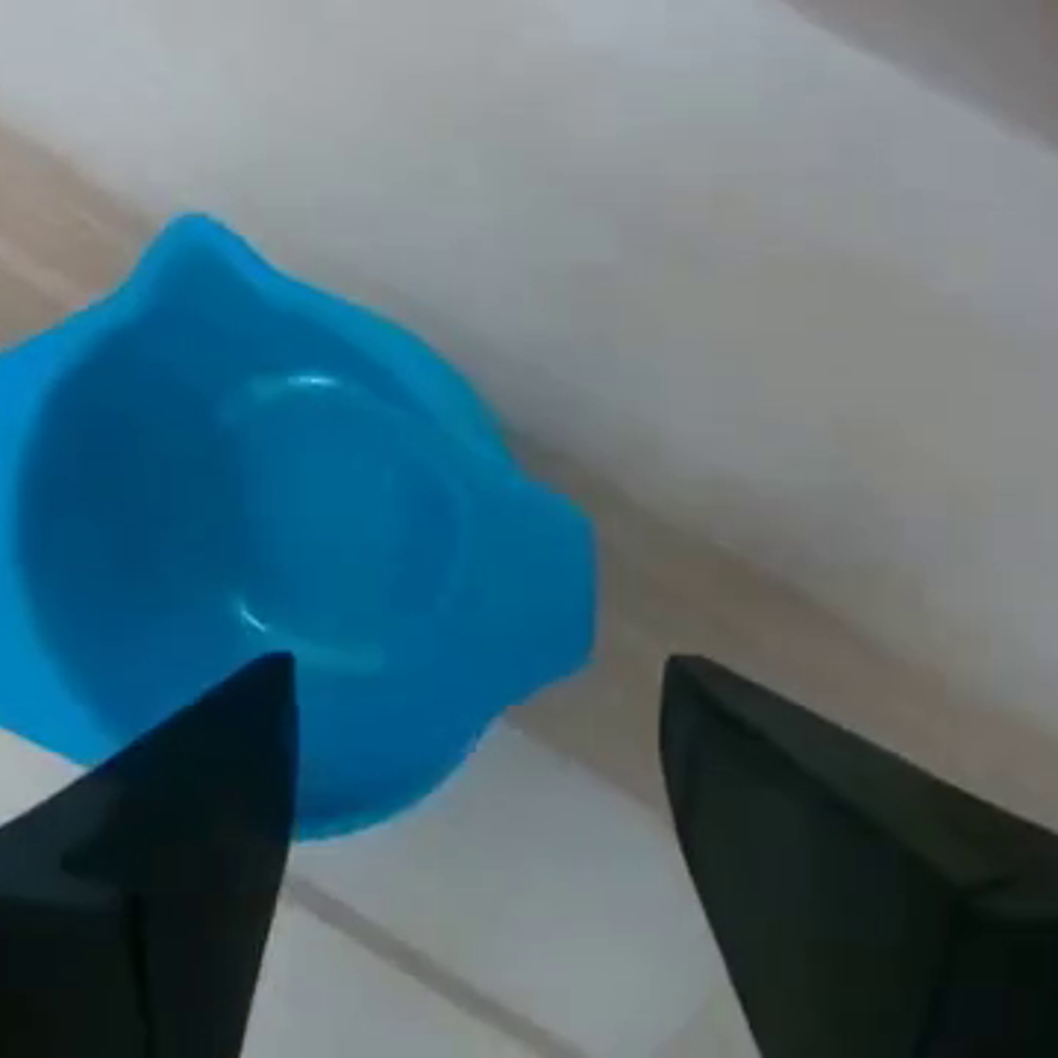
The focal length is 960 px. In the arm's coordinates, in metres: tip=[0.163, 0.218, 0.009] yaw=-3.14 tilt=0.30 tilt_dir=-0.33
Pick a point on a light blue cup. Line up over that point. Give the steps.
Light blue cup: pixel (210, 486)
Going straight down, the gripper lands at: (490, 701)
Offset right in the image ≈ -0.033 m
Offset up in the image ≈ 0.023 m
Image right, in the arm's axes = (cos(yaw), sin(yaw)) = (cos(-3.14), sin(-3.14)) = (-1.000, -0.002)
Image up, in the arm's axes = (-sin(yaw), cos(yaw)) = (0.002, -1.000)
Move = offset right · image right + offset up · image up = -0.033 · (-1.000, -0.002) + 0.023 · (0.002, -1.000) = (0.033, -0.023) m
Target = tip + move = (0.163, 0.218) + (0.033, -0.023) = (0.196, 0.195) m
Length of the move = √(0.033² + (-0.023)²) = 0.040 m
Lined up already (within 0.02 m)? 0.040 ≥ 0.02, so no
